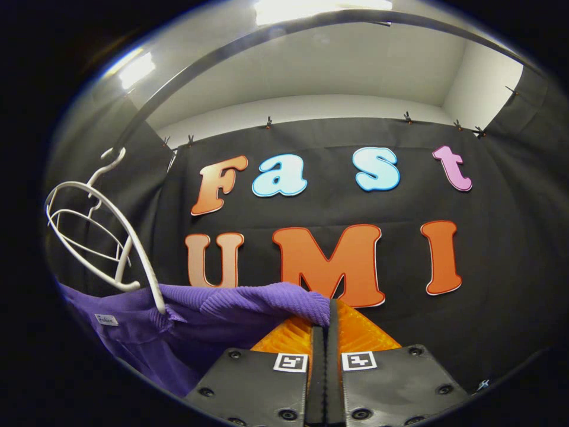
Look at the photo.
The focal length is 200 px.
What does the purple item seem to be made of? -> ribbed fabric
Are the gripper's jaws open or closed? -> closed
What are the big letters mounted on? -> a black curtain or cloth backdrop
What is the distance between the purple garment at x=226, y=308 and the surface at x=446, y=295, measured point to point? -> 68.1 cm.
